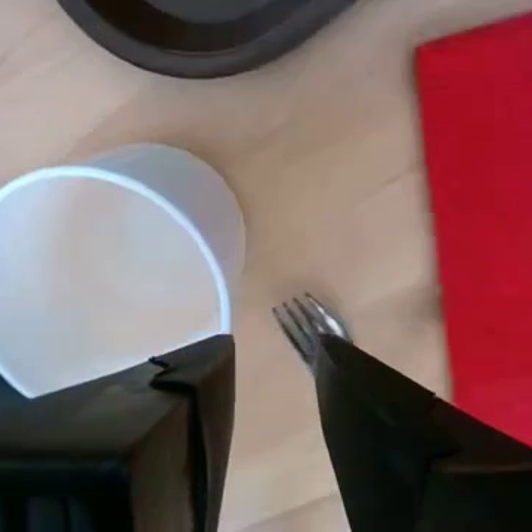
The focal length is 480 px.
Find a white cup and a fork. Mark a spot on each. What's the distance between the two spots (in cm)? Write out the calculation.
White cup: at (147, 265), depth ≈ 22.9 cm
Fork: at (305, 316), depth ≈ 24.4 cm
Offset across the image ≈ 8.3 cm
Depth offset = 24.4 − 22.9 = 1.5 cm
Straight-line distance = √(offset across the image² + depth offset²) = √(8.3² + 1.5²) = 8.4 cm
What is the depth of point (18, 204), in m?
0.159
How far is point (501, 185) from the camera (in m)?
0.204
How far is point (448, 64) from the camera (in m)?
0.191
